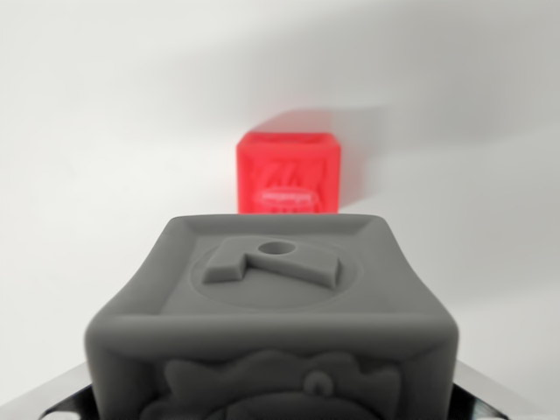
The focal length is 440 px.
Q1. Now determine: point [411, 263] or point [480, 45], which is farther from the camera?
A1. point [411, 263]

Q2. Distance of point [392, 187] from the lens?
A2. about 285 mm

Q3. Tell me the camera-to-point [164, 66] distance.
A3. about 265 mm

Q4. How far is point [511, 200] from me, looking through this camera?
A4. about 286 mm

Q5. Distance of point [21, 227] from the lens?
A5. about 297 mm

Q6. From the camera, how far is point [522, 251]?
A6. about 296 mm

